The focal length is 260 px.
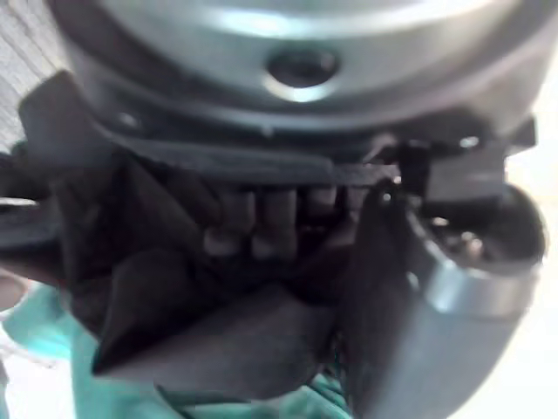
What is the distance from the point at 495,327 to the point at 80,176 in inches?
5.23

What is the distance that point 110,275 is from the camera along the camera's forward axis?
10.4cm

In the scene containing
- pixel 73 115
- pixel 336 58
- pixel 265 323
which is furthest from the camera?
pixel 73 115

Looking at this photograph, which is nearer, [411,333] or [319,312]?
[411,333]

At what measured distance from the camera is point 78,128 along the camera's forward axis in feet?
0.38

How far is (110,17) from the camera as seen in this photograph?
4.1 centimetres

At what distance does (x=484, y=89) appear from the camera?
0.138 ft

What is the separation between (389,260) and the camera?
0.172 ft

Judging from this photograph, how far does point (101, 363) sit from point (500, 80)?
11.3 centimetres

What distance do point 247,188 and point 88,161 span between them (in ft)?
0.28

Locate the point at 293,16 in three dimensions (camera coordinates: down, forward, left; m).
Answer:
(-0.030, 0.037, 0.000)

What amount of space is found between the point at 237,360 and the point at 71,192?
0.09 m

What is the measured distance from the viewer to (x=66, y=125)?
0.383 feet

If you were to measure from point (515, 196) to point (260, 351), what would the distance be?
7.3cm

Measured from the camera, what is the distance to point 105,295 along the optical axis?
0.10 metres

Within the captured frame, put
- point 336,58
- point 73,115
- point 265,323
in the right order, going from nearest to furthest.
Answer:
point 336,58 < point 265,323 < point 73,115

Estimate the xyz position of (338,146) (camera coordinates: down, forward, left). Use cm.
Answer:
(-1.6, 5.3, -1.0)

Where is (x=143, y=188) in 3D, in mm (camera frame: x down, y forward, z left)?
(-13, 100, 57)

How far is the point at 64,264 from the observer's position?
0.10 metres

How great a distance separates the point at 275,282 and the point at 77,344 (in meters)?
0.14

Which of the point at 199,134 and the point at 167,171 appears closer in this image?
the point at 199,134

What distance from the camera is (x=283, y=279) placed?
0.286ft

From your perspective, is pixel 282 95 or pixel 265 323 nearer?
pixel 282 95
